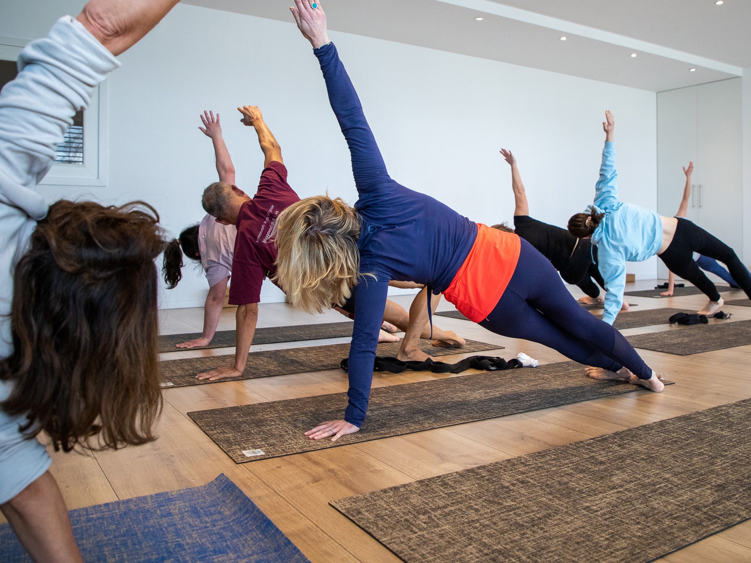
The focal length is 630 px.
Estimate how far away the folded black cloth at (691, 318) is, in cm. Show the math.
Endpoints: (669, 317), (708, 320)
Physical size ≈ 29.7 cm
Size in the image = sqrt((708 - 669)^2 + (320 - 317)^2) = 39 px
Depth = focal length * physical size / size in the image = 630 * 29.7 / 39 = 479.8 cm
